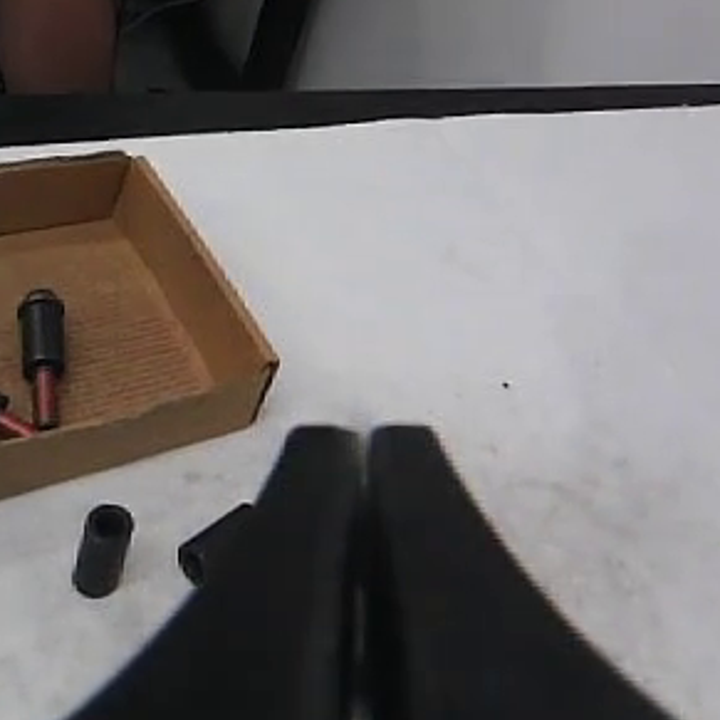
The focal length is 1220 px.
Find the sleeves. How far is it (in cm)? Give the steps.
Position in the image: (102, 550)
Edges: (90, 596), (115, 505)
Span in pixels = √((115 − 90)² + (596 − 505)²) = 94 px
Actual span ≈ 3.5 cm
Depth = focal length × actual span / span in pixels = 1220 × 3.5 / 94 = 45.4 cm
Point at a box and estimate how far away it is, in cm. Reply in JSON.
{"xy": [199, 293], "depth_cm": 56.8}
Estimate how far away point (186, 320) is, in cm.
57.7
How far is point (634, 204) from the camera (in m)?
0.784
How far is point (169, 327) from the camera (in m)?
0.578
